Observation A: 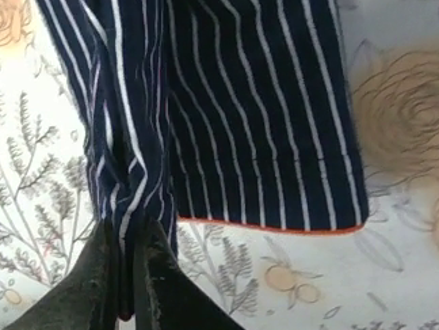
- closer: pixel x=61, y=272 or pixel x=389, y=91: Pixel x=389, y=91.
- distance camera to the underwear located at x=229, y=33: 0.168 meters.
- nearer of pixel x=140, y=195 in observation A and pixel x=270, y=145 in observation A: Pixel x=140, y=195 in observation A.
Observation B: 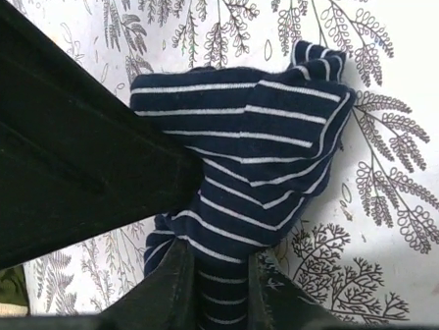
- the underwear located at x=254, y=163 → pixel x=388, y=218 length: 0.042 meters.
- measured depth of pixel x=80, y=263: 0.283 meters.
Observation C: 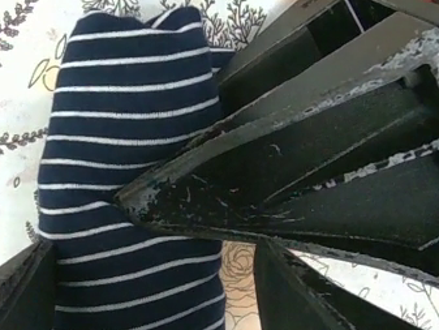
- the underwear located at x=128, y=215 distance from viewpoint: 0.144 meters.
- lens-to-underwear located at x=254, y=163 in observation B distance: 0.118 meters.
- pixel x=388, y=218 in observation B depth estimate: 0.119 meters.
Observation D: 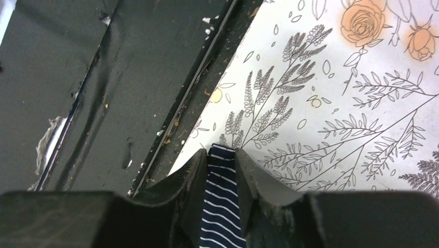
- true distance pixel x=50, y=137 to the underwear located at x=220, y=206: 0.127 meters.
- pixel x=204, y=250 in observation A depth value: 0.221 meters.
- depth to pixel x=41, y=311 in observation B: 0.352 meters.
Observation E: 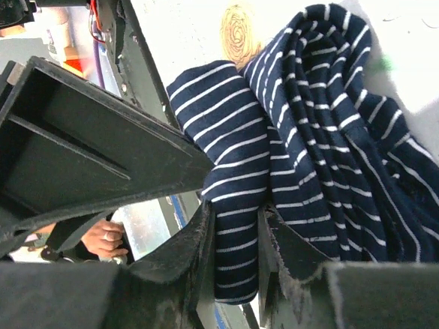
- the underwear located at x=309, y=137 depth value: 0.101 meters.
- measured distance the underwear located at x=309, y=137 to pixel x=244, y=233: 0.043 meters.
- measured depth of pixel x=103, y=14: 0.345 meters.
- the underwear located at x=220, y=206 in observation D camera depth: 0.153 meters.
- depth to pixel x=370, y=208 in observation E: 0.092 meters.
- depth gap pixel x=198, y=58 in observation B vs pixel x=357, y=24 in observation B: 0.055 meters.
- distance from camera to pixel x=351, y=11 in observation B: 0.126 meters.
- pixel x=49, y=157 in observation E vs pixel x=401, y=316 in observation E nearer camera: Pixel x=401, y=316 in observation E.
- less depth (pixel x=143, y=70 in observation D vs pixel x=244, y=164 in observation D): Pixel x=244, y=164 in observation D.
